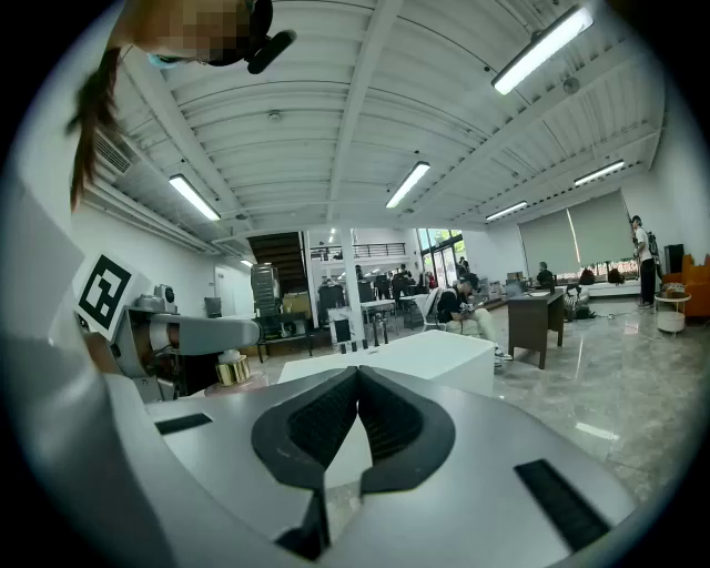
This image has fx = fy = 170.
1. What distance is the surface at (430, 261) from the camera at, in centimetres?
527.1
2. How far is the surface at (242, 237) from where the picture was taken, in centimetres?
323.5
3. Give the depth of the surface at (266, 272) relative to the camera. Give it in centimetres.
343.0
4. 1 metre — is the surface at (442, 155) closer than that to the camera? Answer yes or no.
no
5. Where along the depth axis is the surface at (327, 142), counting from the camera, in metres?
1.648
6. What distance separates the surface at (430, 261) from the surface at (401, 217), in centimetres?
195.3
